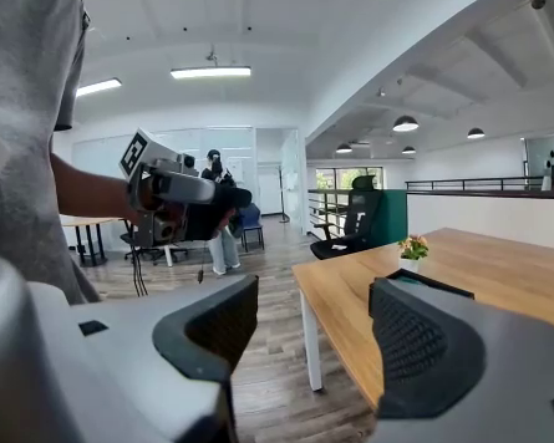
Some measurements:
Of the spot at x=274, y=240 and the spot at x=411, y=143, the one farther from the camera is the spot at x=411, y=143.
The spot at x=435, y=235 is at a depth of 0.83m.
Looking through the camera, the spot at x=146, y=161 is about 0.22m away.
